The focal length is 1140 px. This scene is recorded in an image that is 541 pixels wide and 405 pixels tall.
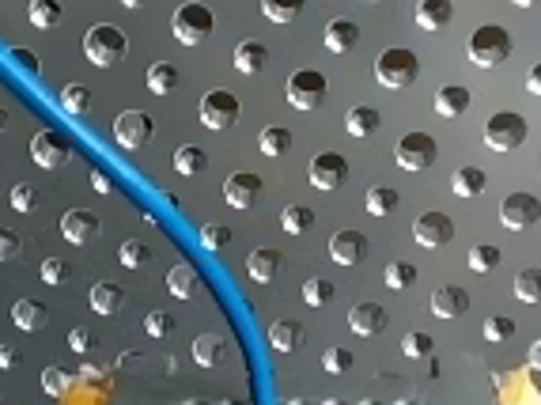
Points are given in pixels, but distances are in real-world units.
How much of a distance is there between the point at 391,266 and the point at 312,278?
0.019 metres

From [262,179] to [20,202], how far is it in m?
0.058

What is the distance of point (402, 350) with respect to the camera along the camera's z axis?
0.279 m

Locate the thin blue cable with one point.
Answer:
(39, 104)

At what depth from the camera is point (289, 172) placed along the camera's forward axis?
0.260m

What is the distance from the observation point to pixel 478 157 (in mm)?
257

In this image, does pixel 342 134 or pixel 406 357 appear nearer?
pixel 342 134

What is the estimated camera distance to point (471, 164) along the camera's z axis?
258mm

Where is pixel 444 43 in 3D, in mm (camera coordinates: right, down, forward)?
(37, -34, 246)

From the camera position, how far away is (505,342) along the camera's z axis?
27.7 centimetres

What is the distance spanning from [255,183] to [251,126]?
0.056 ft

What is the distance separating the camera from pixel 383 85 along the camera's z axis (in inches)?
9.88

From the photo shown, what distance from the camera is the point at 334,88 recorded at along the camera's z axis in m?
0.252

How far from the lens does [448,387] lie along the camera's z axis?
122 mm

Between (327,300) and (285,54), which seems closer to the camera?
(285,54)

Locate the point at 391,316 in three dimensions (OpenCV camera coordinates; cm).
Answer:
(2.9, 2.8, 27.5)

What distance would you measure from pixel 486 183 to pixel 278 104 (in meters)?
0.051
